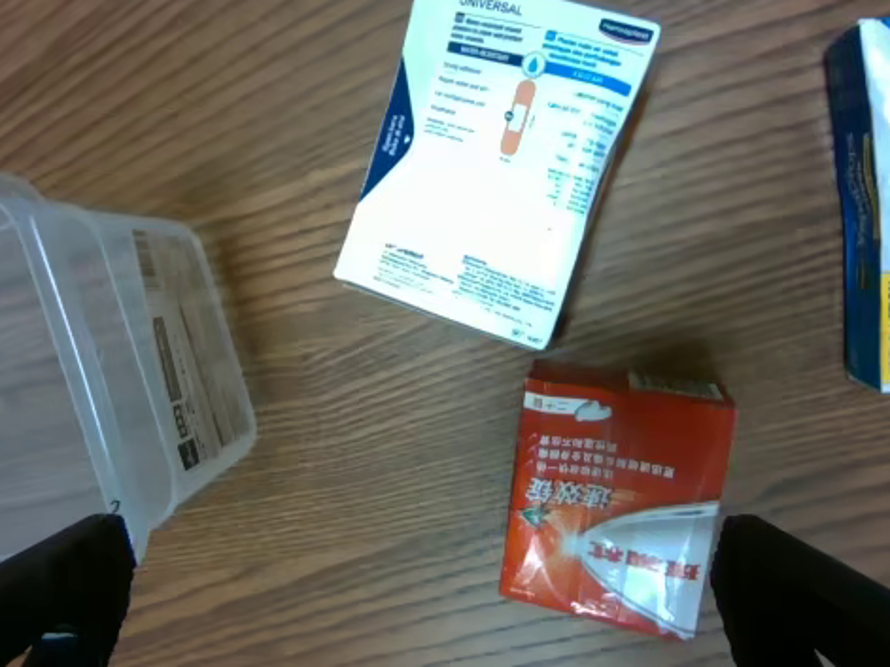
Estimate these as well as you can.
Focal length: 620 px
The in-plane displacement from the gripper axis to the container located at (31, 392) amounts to 202 millimeters to the left and 94 millimeters down.
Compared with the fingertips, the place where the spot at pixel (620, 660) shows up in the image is lower.
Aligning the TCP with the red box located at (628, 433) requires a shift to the right.
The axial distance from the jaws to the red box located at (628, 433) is 105 millimeters.
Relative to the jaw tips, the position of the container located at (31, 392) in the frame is higher.
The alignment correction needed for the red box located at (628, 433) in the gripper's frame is 73 millimeters to the right and 51 millimeters down.
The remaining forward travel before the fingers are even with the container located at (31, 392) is 203 millimeters.
